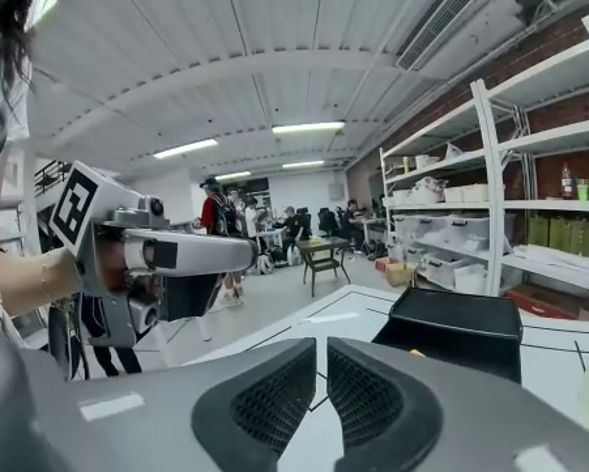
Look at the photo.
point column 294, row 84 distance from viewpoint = 242 cm
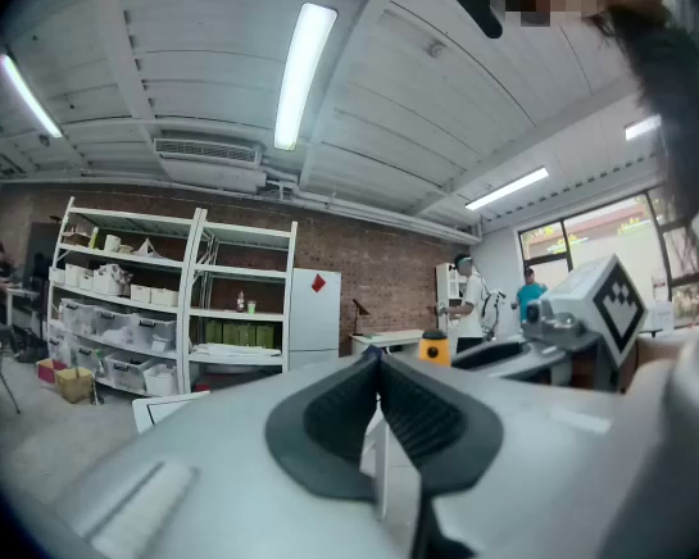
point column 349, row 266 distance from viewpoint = 295 cm
